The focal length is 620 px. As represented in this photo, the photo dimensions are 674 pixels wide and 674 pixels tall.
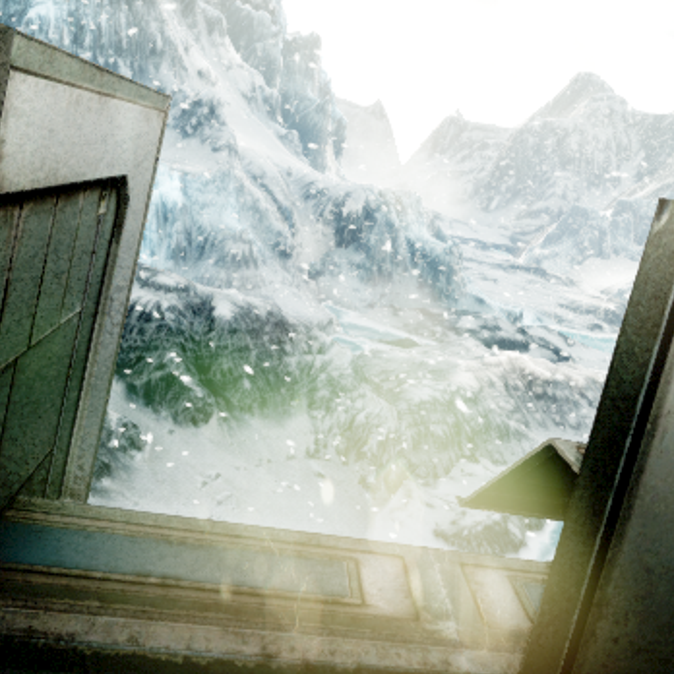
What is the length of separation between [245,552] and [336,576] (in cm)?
29

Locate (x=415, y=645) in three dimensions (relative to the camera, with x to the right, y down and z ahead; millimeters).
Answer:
(229, 832, 1837)

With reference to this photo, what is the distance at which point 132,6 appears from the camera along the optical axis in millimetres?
28008

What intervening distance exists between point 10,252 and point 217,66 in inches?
1546

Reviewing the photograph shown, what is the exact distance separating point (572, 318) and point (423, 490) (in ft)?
87.8

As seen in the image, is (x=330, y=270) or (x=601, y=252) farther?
(x=601, y=252)

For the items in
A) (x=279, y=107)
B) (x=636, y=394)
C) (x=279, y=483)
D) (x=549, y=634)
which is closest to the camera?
(x=636, y=394)

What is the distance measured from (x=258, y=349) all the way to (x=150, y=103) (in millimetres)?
11367

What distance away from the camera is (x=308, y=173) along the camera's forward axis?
3111cm

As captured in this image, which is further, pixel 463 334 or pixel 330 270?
pixel 330 270

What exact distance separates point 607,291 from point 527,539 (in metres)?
46.0

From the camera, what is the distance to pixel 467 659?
71.9 inches

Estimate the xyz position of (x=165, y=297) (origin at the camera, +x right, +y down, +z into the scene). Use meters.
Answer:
(-3.40, -0.89, 13.05)

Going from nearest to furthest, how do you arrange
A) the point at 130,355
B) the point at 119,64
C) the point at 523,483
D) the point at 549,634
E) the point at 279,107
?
1. the point at 549,634
2. the point at 523,483
3. the point at 130,355
4. the point at 119,64
5. the point at 279,107

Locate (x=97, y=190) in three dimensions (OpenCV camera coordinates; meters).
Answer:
(-0.76, -0.48, 2.05)

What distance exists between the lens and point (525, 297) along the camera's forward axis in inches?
1584

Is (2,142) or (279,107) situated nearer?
(2,142)

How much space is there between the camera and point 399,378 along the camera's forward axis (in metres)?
17.2

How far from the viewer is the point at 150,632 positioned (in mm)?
1719

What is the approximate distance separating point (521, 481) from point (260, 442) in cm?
872

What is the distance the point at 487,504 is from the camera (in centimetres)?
415

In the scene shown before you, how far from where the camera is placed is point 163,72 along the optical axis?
29028 mm

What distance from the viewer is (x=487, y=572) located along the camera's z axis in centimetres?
222
